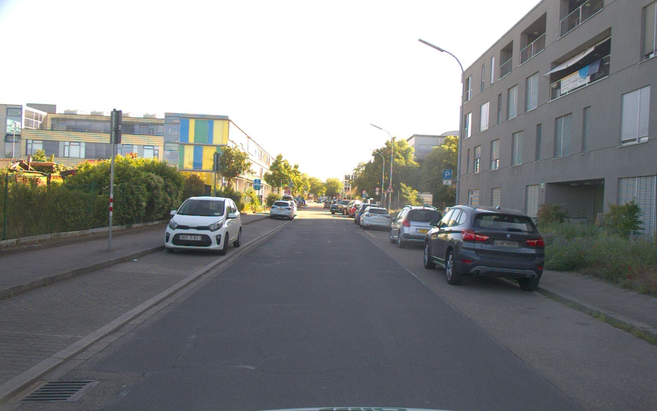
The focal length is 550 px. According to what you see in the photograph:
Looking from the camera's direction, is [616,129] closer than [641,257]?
No

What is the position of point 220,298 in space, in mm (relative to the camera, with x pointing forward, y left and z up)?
(8934, 1828, -1483)

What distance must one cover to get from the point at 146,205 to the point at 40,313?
43.8 ft

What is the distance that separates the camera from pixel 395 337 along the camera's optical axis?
258 inches

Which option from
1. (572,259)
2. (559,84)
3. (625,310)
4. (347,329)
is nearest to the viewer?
(347,329)

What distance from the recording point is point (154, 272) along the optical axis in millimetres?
11224

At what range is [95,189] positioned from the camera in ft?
61.2

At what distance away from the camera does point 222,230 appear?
1461cm

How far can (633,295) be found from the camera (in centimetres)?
1027

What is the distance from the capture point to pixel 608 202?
22930mm

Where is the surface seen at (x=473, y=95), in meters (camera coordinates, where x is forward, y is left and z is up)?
(54.72, -13.87, 10.11)

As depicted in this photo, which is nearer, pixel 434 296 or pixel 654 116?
pixel 434 296

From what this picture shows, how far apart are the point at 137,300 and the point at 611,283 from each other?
9.52m

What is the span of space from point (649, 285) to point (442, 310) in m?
4.94

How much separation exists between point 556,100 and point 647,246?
2437cm

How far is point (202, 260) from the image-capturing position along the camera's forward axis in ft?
44.5

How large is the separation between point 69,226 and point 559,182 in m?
30.7

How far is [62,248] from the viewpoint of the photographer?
43.1 feet

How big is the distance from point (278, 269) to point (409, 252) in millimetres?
6851

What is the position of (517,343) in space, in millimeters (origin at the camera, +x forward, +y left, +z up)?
(6577, -2184, -1602)

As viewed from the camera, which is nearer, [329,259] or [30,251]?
[30,251]

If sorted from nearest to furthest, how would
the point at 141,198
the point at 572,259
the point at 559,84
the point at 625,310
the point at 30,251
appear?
the point at 625,310 < the point at 30,251 < the point at 572,259 < the point at 141,198 < the point at 559,84

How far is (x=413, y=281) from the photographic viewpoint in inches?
452
